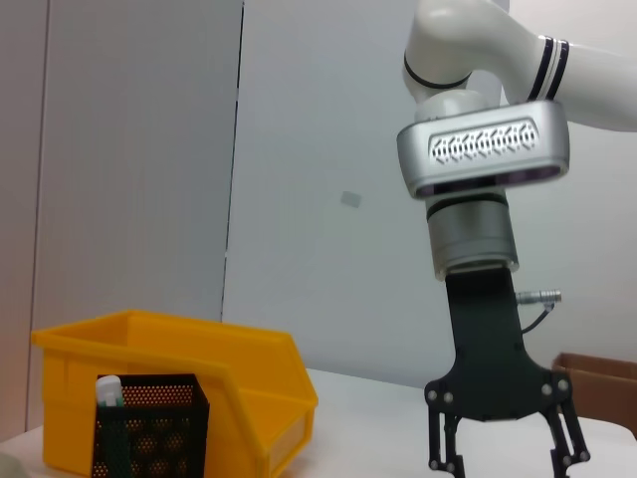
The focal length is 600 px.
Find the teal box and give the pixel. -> Teal box not found
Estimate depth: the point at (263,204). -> 96.5 cm
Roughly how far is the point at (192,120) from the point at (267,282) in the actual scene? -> 27.8 cm
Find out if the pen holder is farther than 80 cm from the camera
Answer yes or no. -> No
